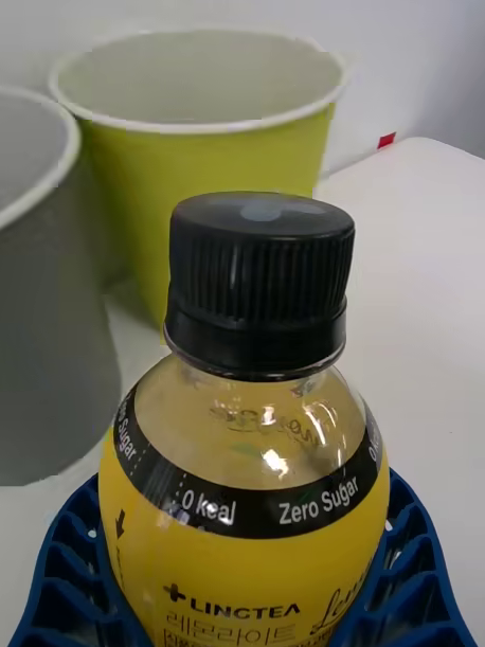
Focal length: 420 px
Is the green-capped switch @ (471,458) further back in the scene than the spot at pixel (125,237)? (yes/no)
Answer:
I can't answer that: there isn't a green-capped switch in the photo.
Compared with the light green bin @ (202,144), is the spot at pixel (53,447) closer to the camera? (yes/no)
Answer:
no
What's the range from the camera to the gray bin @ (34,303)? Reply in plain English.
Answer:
The scene depth at the gray bin @ (34,303) is 21.5 centimeters.
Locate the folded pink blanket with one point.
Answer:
I don't see the folded pink blanket anywhere in the frame.
